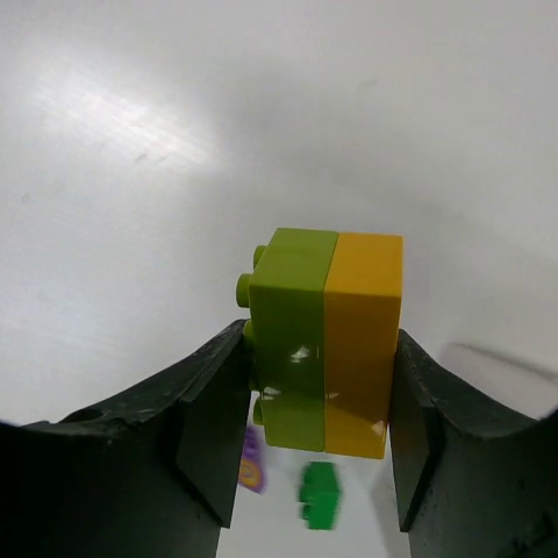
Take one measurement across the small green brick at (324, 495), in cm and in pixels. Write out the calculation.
Physical size ≈ 2.9 cm
Edge pixels: (299, 495), (340, 495)
Size in pixels = 340 - 299 = 41 px
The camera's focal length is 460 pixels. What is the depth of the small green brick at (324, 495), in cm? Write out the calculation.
Depth = focal length × physical size / size in pixels = 460 × 2.9 / 41 = 32.5 cm
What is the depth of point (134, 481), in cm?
6.2
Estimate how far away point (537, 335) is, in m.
0.340
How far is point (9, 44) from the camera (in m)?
0.224
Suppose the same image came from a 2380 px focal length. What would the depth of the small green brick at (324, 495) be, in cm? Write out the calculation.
Depth = focal length × physical size / size in pixels = 2380 × 2.9 / 41 = 168.3 cm
